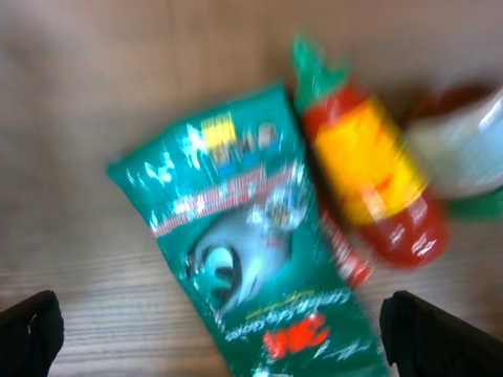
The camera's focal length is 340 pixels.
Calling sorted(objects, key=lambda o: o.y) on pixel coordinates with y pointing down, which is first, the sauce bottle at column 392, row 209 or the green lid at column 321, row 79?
the green lid
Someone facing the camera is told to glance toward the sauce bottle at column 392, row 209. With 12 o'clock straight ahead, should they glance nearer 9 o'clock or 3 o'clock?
9 o'clock
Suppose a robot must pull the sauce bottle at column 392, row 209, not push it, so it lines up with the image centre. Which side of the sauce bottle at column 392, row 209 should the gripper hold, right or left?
left
